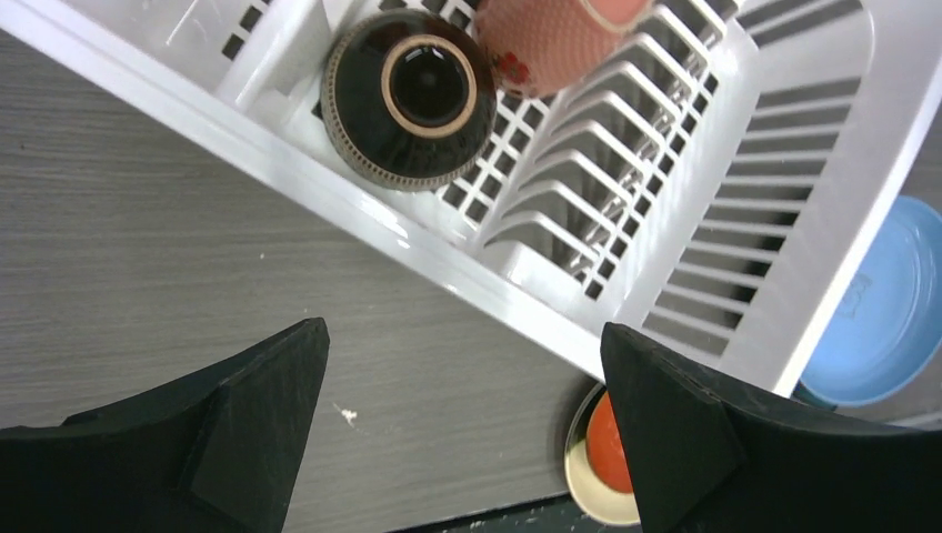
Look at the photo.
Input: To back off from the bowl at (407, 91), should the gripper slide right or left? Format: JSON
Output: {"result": "right"}
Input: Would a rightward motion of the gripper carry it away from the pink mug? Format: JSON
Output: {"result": false}
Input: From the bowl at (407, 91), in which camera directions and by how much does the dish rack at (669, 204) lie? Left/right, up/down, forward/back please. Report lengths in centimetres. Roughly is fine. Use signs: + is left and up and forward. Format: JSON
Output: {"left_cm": -20, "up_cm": -4, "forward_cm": 14}
